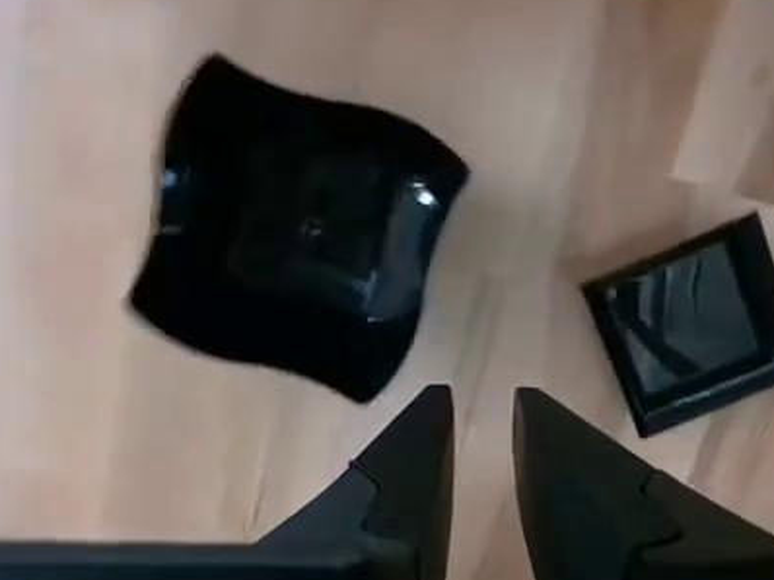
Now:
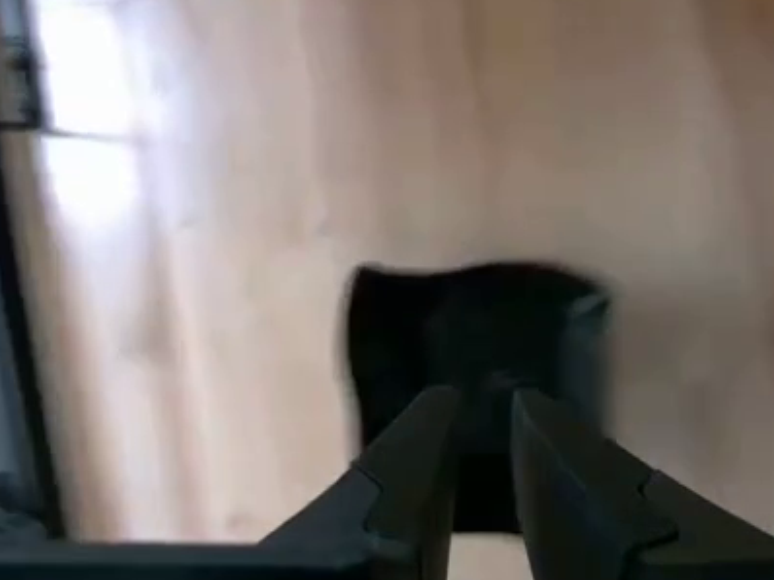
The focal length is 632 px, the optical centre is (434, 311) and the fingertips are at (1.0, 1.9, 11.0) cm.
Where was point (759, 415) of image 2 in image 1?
[529, 316]
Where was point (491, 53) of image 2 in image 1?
out of view
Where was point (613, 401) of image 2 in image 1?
[427, 282]
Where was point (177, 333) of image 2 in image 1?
out of view
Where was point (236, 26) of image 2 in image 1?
out of view
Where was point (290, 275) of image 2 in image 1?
[99, 30]
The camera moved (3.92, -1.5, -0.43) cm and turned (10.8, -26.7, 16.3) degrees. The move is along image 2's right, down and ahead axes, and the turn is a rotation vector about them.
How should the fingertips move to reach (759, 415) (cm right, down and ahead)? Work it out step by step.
Same point in image 1: (529, 316)
Lens distortion: small
With the camera's turn undone = (529, 316) rotated by (-10.8, 26.7, -16.3) degrees = (898, 369)
Shift in x = 898 − 759 = 139 px
Pixels from centre = 898 − 434 = 464 px
Depth = (focal length × move right − pixels from centre × move ahead) ÷ shift = (632 × 3.92 − 464 × (-0.43)) ÷ 139 = (2477.44 − (-199.52)) ÷ 139 = 2676.96 ÷ 139 = 19.3 cm
Right of the camera = (x − centre x) × depth ÷ focal length = (759 − 434) × 19.3 ÷ 632 = 9.9 cm
Down from the camera = (y − centre y) × depth ÷ focal length = (415 − 311) × 19.3 ÷ 632 = 3.2 cm
Offset = (right, down, depth) − fingertips = (9.9, 3.2, 19.3) − (1.0, 1.9, 11.0) = (8.9, 1.3, 8.3) cm
Between the fingers? no
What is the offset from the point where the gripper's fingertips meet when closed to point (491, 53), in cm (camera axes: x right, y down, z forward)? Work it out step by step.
Same point in image 1: out of view, so can't triangulate
Estimated depth ≈ 21.5 cm
Right of the camera = (x − centre x) × depth ÷ focal length = (491 − 434) × 21.5 ÷ 632 = 1.9 cm
Down from the camera = (y − centre y) × depth ÷ focal length = (53 − 311) × 21.5 ÷ 632 = -8.8 cm
Offset = (right, down, depth) − fingertips = (1.9, -8.8, 21.5) − (1.0, 1.9, 11.0) = (0.9, -10.7, 10.5) cm
Between the fingers? no
